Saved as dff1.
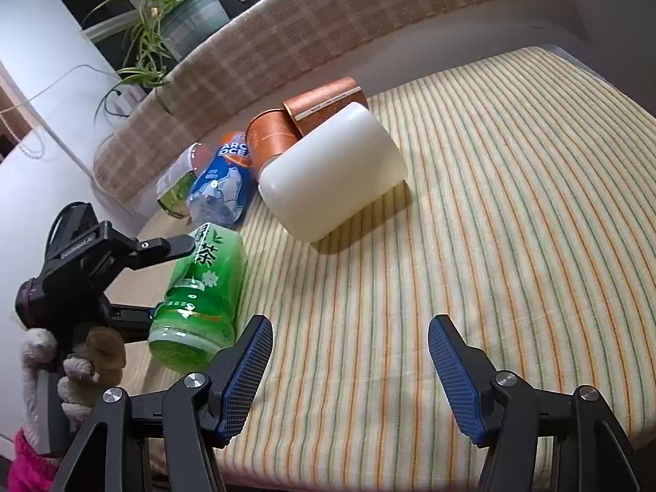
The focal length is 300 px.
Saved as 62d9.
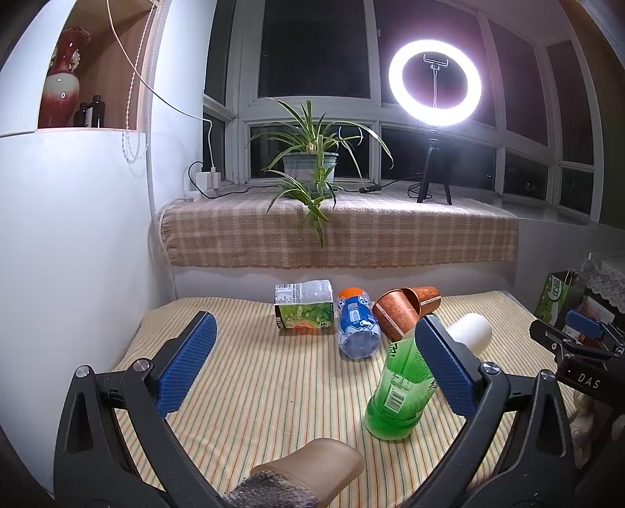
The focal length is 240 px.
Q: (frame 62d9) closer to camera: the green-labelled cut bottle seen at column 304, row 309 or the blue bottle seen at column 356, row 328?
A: Of the blue bottle seen at column 356, row 328 and the green-labelled cut bottle seen at column 304, row 309, the one nearer the lens is the blue bottle.
